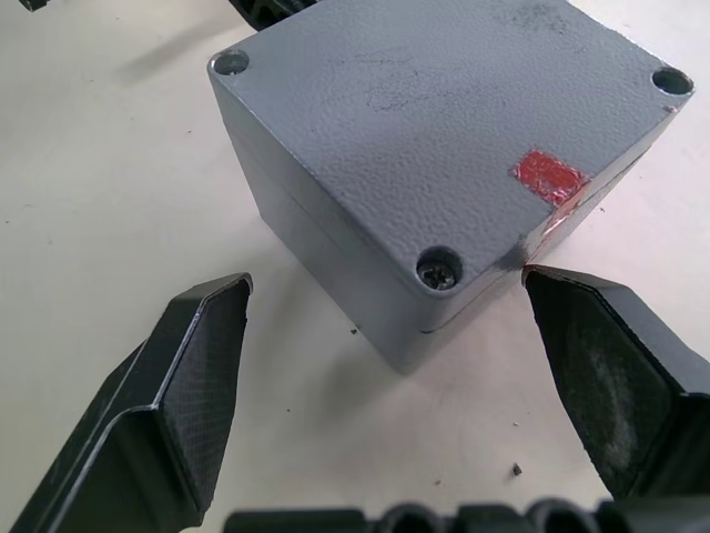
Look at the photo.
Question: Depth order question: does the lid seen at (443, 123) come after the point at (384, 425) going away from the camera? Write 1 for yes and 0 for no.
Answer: 0

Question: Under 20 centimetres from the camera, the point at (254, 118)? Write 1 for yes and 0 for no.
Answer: 1

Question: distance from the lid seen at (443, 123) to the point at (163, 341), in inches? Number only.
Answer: 2.5

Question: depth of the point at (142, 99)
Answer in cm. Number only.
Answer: 16.0

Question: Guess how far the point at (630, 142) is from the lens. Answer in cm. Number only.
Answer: 8.3

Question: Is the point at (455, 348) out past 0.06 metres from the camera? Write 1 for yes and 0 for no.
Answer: 1

